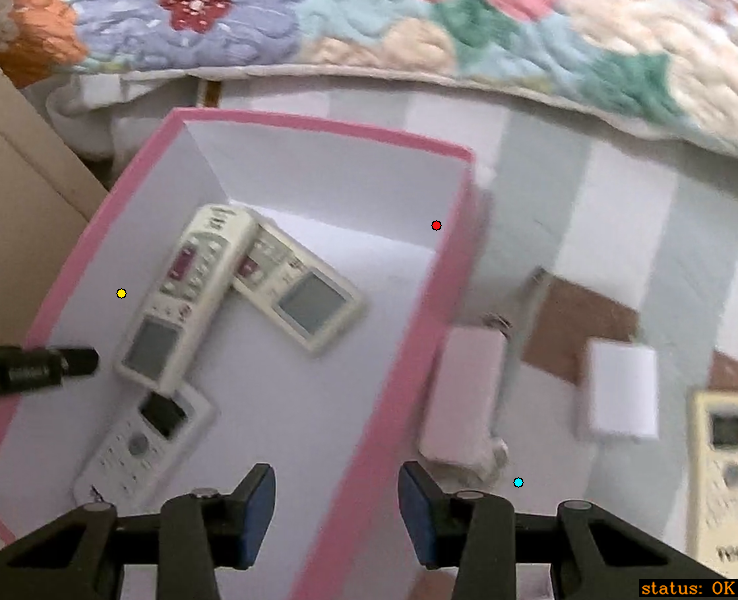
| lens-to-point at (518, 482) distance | 277 millimeters |
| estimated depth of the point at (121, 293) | 310 millimeters |
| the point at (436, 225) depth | 327 millimeters |
